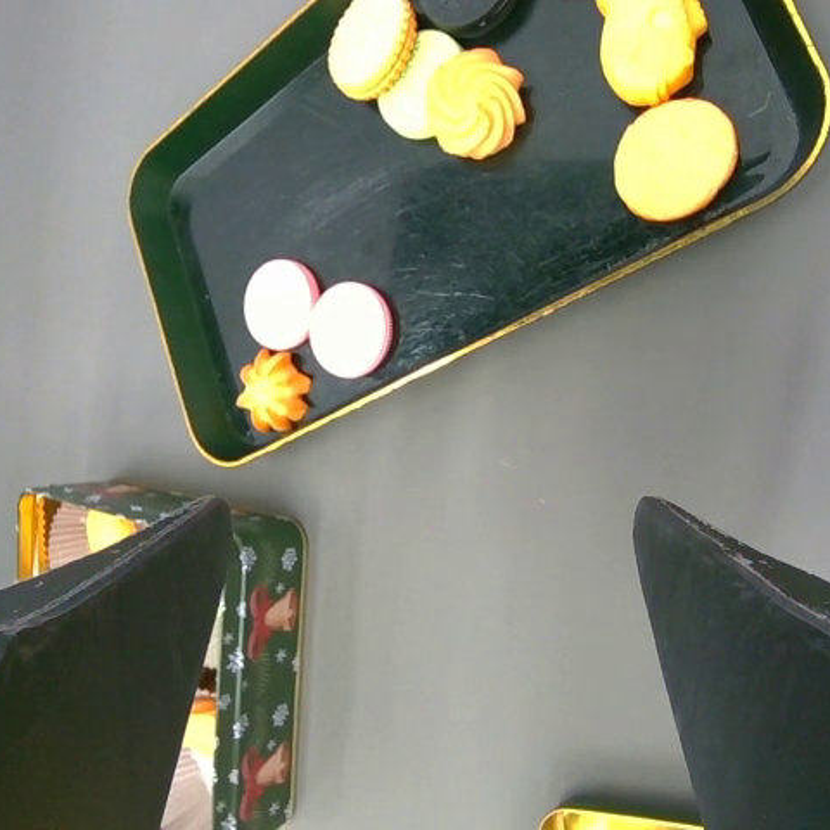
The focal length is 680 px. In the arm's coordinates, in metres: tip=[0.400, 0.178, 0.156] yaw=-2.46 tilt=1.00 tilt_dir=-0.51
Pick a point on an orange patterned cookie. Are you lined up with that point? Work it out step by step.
Orange patterned cookie: pixel (476, 108)
Where the gripper would land, going straight down: (604, 481)
Gap right in the picture ≈ -0.044 m
Gap up in the picture ≈ 0.149 m
Picture right, in the arm's axes = (cos(yaw), sin(yaw)) = (cos(-2.46), sin(-2.46)) = (-0.777, -0.630)
Picture up, in the arm's axes = (-sin(yaw), cos(yaw)) = (0.630, -0.777)
Move = gap right · picture right + gap up · picture up = -0.044 · (-0.777, -0.630) + 0.149 · (0.630, -0.777) = (0.128, -0.088) m
Target = tip + move = (0.400, 0.178) + (0.128, -0.088) = (0.528, 0.090) m
Distance to move = √(0.128² + (-0.088)²) = 0.155 m
Lined up (within 0.02 m)? 0.155 ≥ 0.02, so no
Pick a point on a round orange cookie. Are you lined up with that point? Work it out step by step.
Round orange cookie: pixel (680, 151)
Where the gripper would land, going straight down: (604, 481)
Gap right in the picture ≈ 0.033 m
Gap up in the picture ≈ 0.120 m
Picture right, in the arm's axes = (cos(yaw), sin(yaw)) = (cos(-2.46), sin(-2.46)) = (-0.777, -0.630)
Picture up, in the arm's axes = (-sin(yaw), cos(yaw)) = (0.630, -0.777)
Move = gap right · picture right + gap up · picture up = 0.033 · (-0.777, -0.630) + 0.120 · (0.630, -0.777) = (0.050, -0.114) m
Target = tip + move = (0.400, 0.178) + (0.050, -0.114) = (0.450, 0.064) m
Distance to move = √(0.050² + (-0.114)²) = 0.124 m
Lined up (within 0.02 m)? 0.124 ≥ 0.02, so no
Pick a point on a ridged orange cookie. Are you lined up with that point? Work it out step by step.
Ridged orange cookie: pixel (376, 30)
Where the gripper would land, going straight down: (604, 481)
Gap right in the picture ≈ -0.094 m
Gap up in the picture ≈ 0.196 m
Picture right, in the arm's axes = (cos(yaw), sin(yaw)) = (cos(-2.46), sin(-2.46)) = (-0.777, -0.630)
Picture up, in the arm's axes = (-sin(yaw), cos(yaw)) = (0.630, -0.777)
Move = gap right · picture right + gap up · picture up = -0.094 · (-0.777, -0.630) + 0.196 · (0.630, -0.777) = (0.197, -0.093) m
Target = tip + move = (0.400, 0.178) + (0.197, -0.093) = (0.597, 0.085) m
Distance to move = √(0.197² + (-0.093)²) = 0.218 m
Lined up (within 0.02 m)? 0.218 ≥ 0.02, so no
